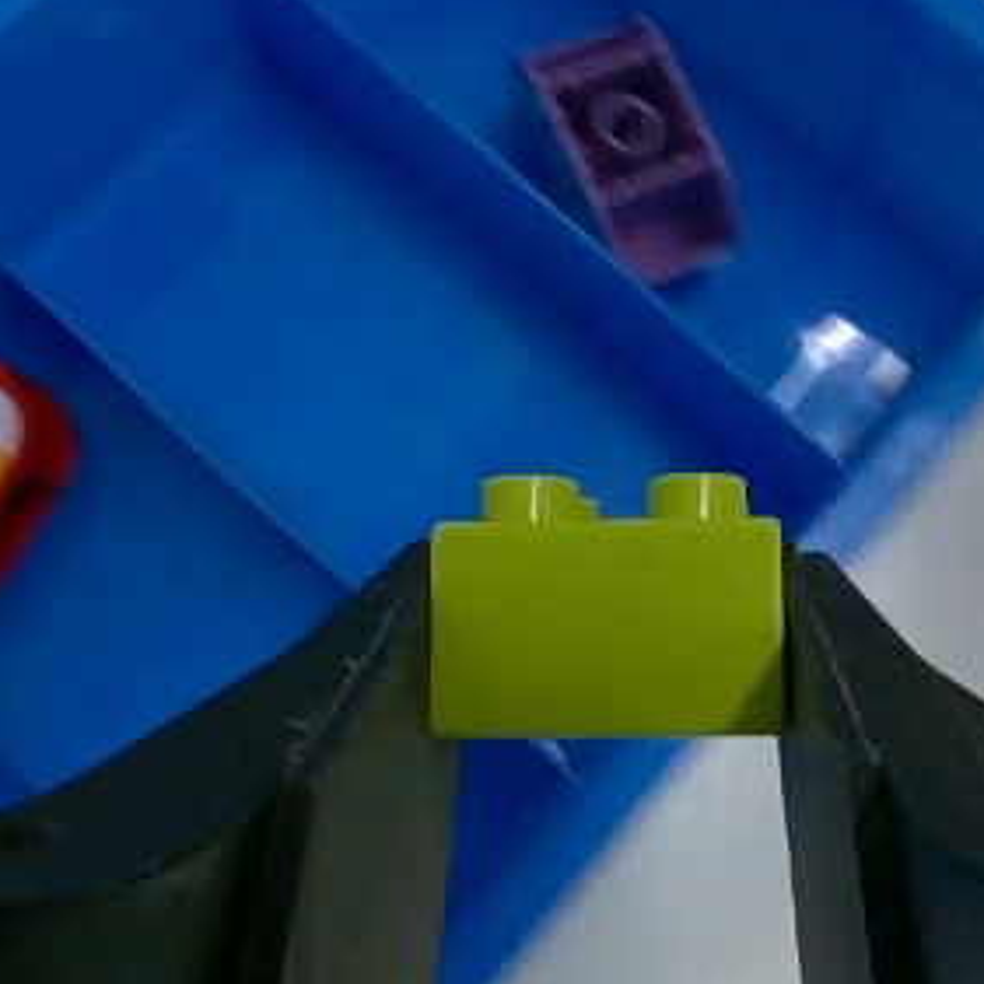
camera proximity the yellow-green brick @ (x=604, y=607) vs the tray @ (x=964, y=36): the yellow-green brick
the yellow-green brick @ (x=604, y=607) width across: 2.0 cm
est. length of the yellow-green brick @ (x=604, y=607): 3.3 cm
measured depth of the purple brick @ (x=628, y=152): 30.6 cm
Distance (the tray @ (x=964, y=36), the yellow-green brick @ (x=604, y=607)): 19.4 cm
